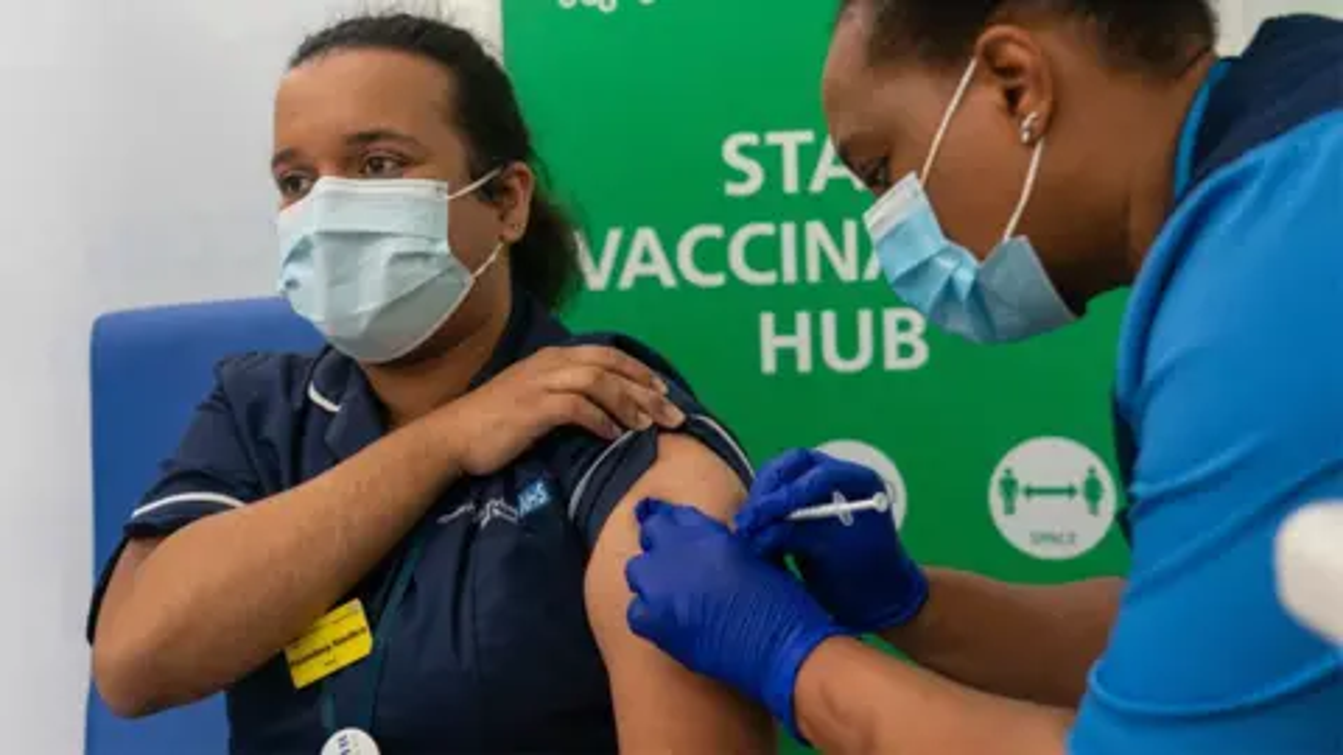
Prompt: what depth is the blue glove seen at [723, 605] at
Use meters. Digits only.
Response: 1.5

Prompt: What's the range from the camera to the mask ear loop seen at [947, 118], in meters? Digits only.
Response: 1.4

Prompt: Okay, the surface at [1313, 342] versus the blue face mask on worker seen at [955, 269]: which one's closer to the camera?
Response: surface at [1313, 342]

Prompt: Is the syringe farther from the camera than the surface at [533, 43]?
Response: No.

